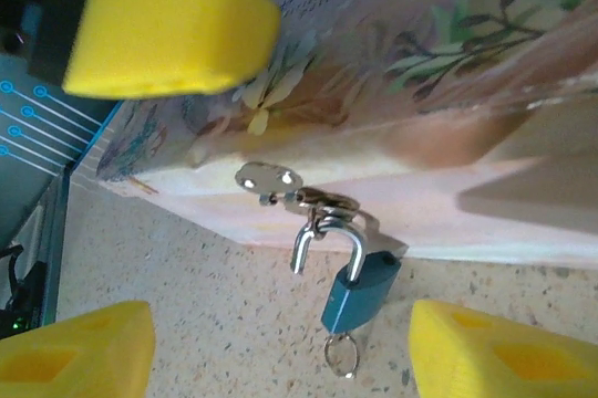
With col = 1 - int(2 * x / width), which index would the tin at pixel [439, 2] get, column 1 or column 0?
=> column 0
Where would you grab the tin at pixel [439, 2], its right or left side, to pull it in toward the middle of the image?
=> left
